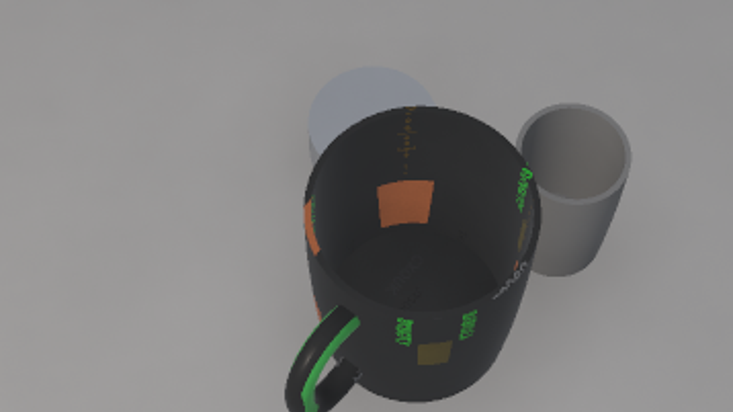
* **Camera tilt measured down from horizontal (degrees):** 63
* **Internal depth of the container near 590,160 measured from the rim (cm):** 6.4
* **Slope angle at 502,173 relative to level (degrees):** 89
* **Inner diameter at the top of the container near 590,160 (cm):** 3.7
